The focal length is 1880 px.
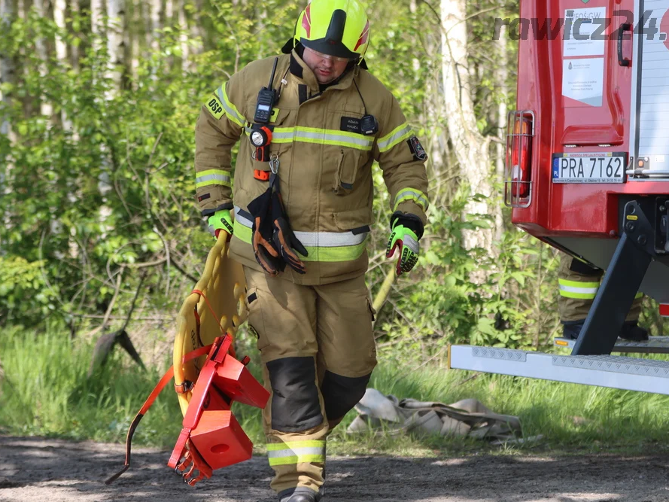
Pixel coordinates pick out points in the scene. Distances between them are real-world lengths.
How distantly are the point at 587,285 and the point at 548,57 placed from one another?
192 centimetres

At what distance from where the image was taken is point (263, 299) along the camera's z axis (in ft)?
26.1

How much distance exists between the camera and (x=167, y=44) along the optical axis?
17927 mm

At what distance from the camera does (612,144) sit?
28.4 ft

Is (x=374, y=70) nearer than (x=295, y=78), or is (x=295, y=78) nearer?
(x=295, y=78)

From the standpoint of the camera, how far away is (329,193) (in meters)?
7.84

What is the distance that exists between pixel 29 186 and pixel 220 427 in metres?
10.5

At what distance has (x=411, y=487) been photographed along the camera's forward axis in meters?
8.58

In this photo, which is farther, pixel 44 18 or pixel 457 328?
pixel 44 18

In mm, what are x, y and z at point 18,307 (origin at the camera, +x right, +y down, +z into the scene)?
(-2926, 523, 17416)

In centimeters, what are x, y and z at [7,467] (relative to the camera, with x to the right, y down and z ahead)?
(-164, 108, 943)

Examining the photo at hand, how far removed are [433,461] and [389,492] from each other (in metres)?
1.67

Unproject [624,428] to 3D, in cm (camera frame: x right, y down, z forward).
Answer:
(176, 108, 1140)

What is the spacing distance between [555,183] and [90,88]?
9.19 m

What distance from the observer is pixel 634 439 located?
1103 cm

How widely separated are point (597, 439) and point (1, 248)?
7.95m

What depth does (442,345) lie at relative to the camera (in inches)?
567

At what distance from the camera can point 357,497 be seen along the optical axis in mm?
8125

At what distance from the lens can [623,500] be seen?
25.5 feet

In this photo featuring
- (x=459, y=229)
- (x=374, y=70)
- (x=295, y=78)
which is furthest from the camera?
(x=374, y=70)

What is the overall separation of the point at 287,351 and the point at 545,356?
1163 millimetres

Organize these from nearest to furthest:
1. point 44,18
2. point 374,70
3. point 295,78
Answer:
point 295,78
point 374,70
point 44,18
